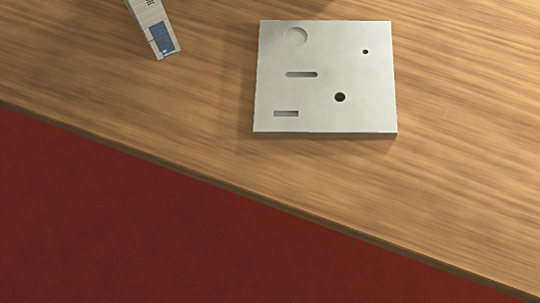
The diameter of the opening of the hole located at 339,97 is 13 millimetres.
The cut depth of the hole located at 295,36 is 4 millimetres.
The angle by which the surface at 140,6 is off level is 90°.
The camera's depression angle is 67°.
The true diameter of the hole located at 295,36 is 30 millimetres.
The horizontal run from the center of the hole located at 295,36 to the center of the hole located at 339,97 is 100 millimetres.
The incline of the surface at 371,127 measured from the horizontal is 2°.
